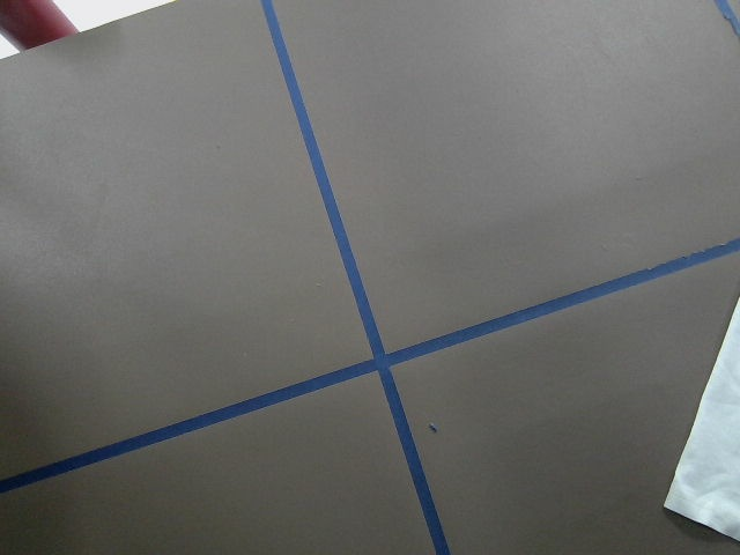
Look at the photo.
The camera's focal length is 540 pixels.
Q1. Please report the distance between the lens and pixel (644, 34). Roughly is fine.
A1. 49 cm.

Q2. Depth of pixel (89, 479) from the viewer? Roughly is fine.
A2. Roughly 43 cm from the viewpoint.

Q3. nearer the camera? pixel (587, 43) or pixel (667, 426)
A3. Pixel (667, 426) is closest.

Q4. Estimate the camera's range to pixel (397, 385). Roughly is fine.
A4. 43 cm or so.

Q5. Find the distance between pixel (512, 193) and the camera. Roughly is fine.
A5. It's about 46 cm away.

